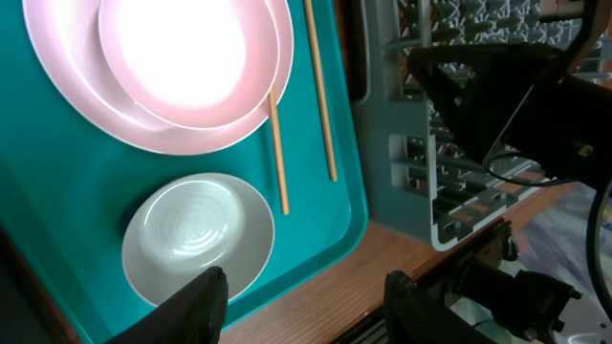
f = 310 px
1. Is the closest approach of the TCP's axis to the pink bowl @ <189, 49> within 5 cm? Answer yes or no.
no
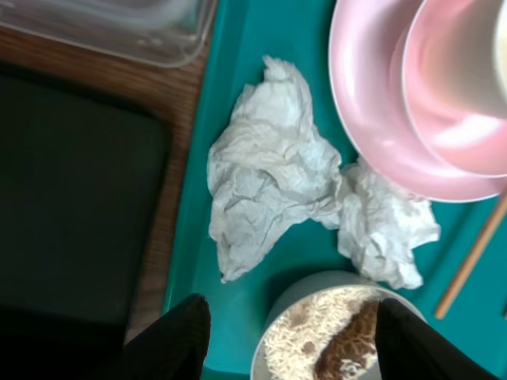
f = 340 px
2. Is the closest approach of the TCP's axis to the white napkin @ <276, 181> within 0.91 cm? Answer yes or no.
no
